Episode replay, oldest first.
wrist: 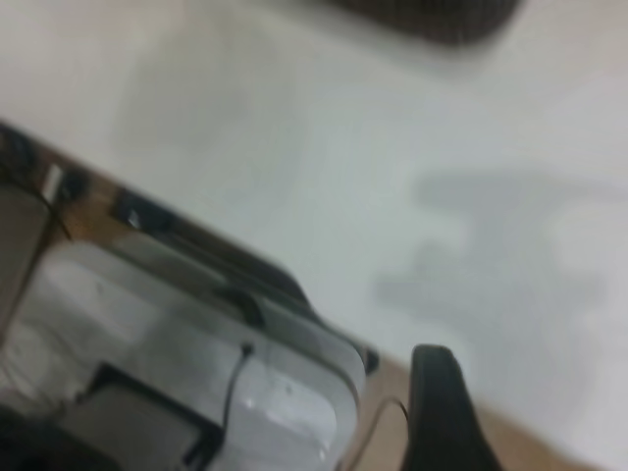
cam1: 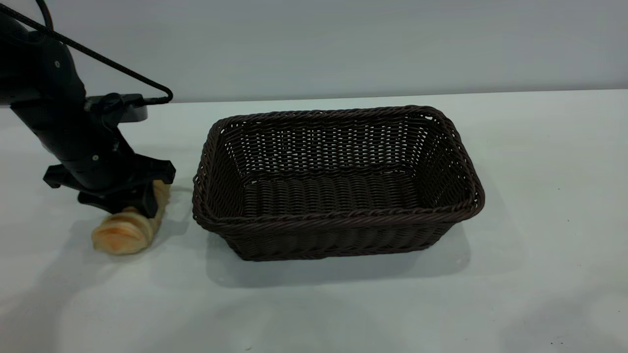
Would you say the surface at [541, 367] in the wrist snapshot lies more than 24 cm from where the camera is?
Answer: yes
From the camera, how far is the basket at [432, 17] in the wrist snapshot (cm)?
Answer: Roughly 44.3 cm from the viewpoint.
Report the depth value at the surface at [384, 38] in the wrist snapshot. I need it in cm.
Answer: It's about 45.0 cm away.
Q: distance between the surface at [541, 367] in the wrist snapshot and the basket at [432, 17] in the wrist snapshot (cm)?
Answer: About 27.1 cm, straight-line.
